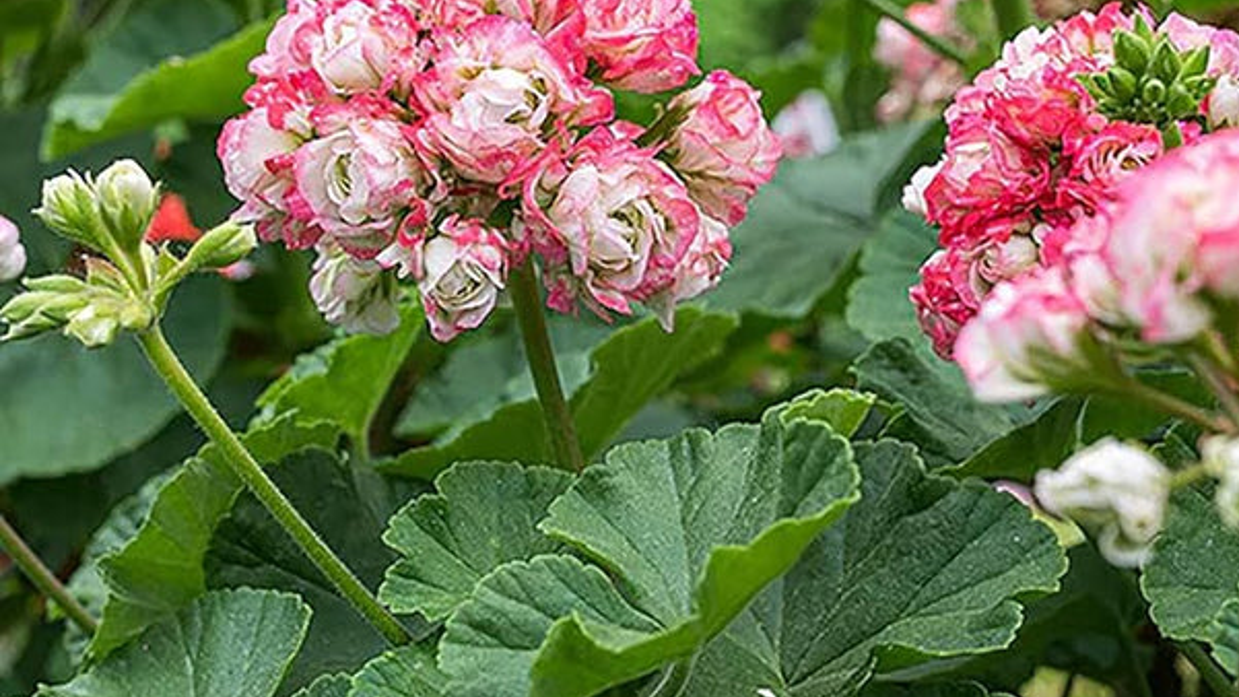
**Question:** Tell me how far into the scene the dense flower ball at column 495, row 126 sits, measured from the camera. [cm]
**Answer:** 51.1 centimeters

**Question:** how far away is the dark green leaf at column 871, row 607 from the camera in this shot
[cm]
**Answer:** 53.5 centimeters

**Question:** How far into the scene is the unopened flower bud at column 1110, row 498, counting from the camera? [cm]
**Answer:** 41.2 centimeters

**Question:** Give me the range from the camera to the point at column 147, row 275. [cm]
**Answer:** 52.3 centimeters

